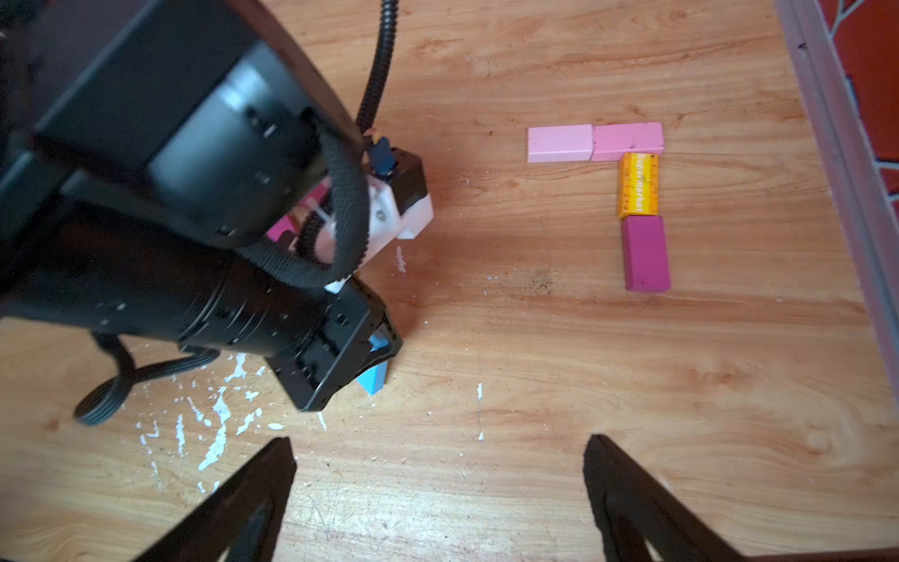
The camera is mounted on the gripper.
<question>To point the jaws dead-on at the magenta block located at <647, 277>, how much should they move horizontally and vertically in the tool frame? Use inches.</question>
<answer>6.7 inches right; 1.2 inches down</answer>
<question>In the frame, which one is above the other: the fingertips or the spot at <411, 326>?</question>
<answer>the spot at <411, 326></answer>
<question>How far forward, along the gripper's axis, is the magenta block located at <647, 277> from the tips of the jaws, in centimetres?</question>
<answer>17.2 centimetres</answer>
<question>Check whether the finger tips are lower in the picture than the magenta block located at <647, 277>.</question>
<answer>yes</answer>
